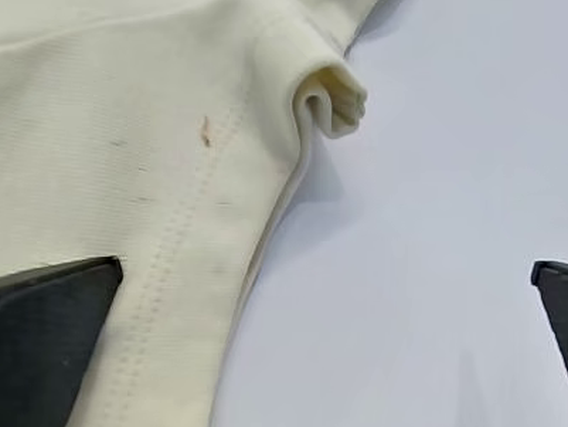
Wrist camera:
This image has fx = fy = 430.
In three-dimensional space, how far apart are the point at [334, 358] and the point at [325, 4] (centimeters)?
Roughly 11.5 cm in a straight line.
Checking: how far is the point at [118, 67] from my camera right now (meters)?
Looks like 0.128 m.
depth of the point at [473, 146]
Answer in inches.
The depth is 5.6 in.
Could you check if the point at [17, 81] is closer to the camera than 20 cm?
yes
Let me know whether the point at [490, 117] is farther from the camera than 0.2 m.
no
